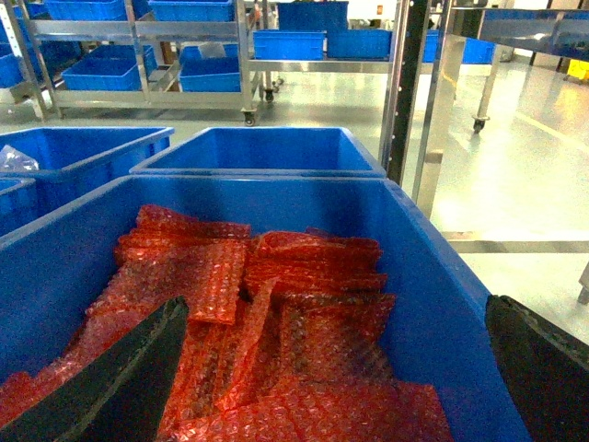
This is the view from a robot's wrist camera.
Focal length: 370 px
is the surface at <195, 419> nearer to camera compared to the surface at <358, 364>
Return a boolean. true
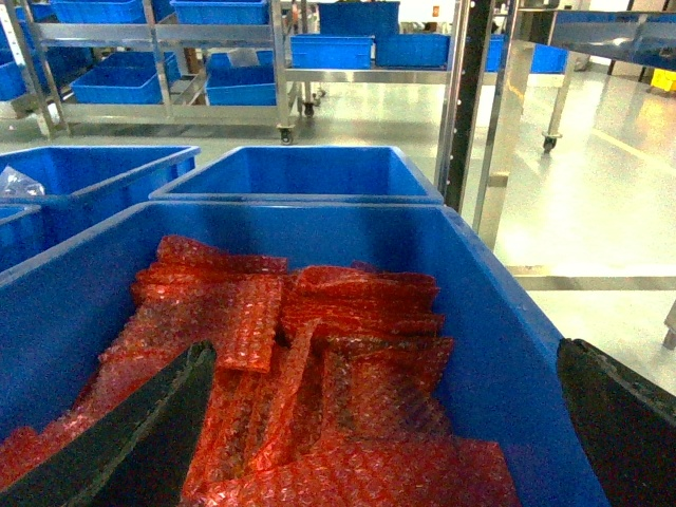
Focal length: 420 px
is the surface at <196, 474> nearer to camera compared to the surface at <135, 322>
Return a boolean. true
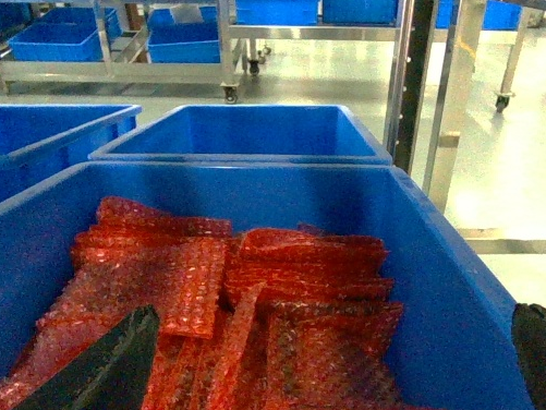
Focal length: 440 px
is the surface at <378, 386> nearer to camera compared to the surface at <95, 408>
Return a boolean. false
